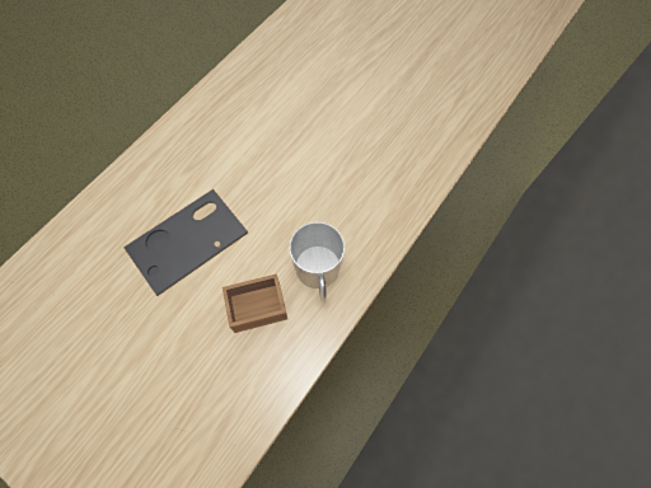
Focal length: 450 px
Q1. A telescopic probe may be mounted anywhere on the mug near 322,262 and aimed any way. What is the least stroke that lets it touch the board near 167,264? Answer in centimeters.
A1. 10.1

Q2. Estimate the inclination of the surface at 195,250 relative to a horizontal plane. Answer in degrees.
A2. 0

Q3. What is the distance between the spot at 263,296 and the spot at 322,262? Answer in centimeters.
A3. 11.6

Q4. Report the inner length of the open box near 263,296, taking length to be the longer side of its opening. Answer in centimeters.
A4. 7.8

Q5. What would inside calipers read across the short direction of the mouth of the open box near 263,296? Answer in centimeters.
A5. 5.5

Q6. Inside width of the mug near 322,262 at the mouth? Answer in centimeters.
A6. 8.2

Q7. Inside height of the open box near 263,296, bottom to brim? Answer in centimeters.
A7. 4.1

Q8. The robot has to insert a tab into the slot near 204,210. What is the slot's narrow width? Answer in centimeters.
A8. 2.4

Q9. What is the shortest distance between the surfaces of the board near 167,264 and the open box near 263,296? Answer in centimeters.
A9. 7.2

